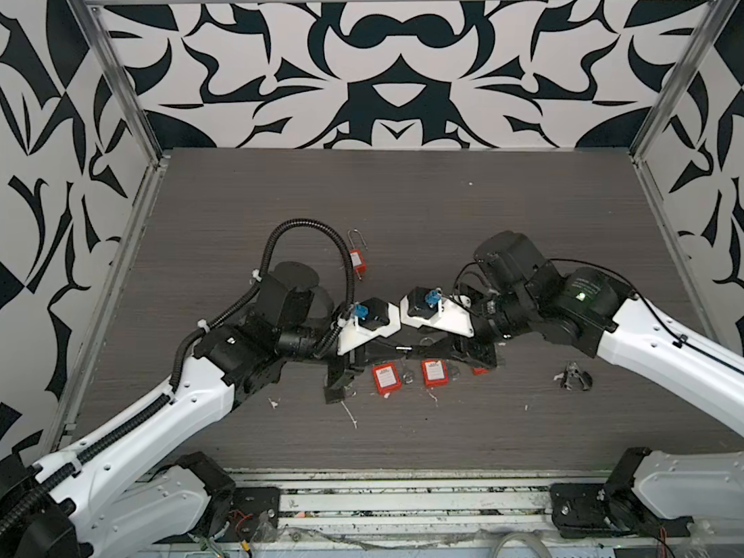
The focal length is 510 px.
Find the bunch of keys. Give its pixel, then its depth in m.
(572, 373), 0.885 m
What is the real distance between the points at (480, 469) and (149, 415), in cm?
53.9
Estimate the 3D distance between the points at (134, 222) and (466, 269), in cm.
85.7
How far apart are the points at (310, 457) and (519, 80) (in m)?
0.867
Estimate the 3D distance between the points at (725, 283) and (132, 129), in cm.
130.1
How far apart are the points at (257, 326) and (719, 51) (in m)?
1.027
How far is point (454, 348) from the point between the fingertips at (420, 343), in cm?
9.1
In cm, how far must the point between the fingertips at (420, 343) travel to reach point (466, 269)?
15.2
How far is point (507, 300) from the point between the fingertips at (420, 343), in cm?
16.5
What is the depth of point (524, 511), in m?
0.769
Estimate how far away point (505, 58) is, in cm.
110.1
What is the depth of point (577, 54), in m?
1.092
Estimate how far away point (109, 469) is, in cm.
44.3
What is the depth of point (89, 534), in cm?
47.9
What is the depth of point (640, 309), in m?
0.515
